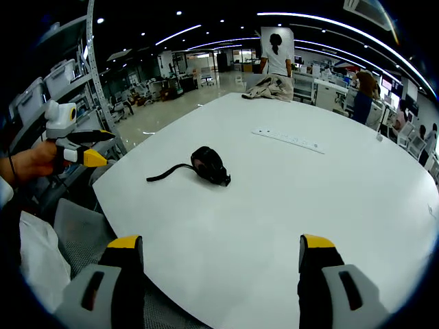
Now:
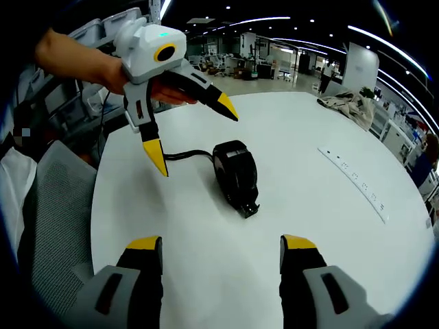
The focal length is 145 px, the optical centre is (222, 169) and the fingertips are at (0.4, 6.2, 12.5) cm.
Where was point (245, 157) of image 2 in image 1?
[211, 152]
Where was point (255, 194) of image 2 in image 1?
[224, 170]
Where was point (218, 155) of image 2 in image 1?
[196, 157]
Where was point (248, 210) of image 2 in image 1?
[226, 181]
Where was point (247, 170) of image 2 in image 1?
[215, 158]
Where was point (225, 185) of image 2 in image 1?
[206, 173]
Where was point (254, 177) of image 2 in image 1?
[220, 161]
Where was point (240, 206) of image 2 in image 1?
[220, 181]
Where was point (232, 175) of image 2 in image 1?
[209, 164]
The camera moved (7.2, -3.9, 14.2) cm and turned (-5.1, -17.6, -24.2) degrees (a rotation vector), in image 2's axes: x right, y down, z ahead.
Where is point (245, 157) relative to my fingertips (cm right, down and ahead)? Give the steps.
Match in image 1: (211, 152)
Lens distortion: small
Corrected for the turn = (211, 152) rotated by (5.1, 17.6, 24.2) degrees = (266, 145)
Disparity in x = 266 - 245 = 21 px
Pixels from centre = 266 - 222 = 44 px
Depth = (focal length * move right - pixels from centre * move ahead) / disparity = (145 * 7.2 - 44 * 14.2) / 21 = (1044 - 624.8) / 21 = 419.2 / 21 = 20.0 cm
Right of the camera = (x - centre x) * depth / focal length = (245 - 222) * 20.0 / 145 = 3.2 cm
Down from the camera = (y - centre y) * depth / focal length = (157 - 169) * 20.0 / 145 = -1.7 cm
Offset = (right, down, depth) - fingertips = (3.2, -1.7, 20.0) - (0.4, 6.2, 12.5) = (2.8, -7.9, 7.5) cm
Between the fingers? no
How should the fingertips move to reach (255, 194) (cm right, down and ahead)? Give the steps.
Match in image 1: (224, 170)
Lens distortion: small
Corrected for the turn = (224, 170) rotated by (5.1, 17.6, 24.2) degrees = (271, 168)
Disparity in y = 168 - 194 = -26 px
Pixels from centre = 168 - 169 = -1 px
Depth = (focal length * move down - pixels from centre * move ahead) / disparity = (145 * (-3.9) - (-1) * 14.2) / (-26) = (-565.5 - (-14.2)) / (-26) = -551.3 / (-26) = 21.2 cm
Right of the camera ≈ 5.0 cm
Down from the camera ≈ 3.8 cm
Offset = (right, down, depth) - fingertips = (5.0, 3.8, 21.2) - (0.4, 6.2, 12.5) = (4.6, -2.4, 8.7) cm
Between the fingers? no
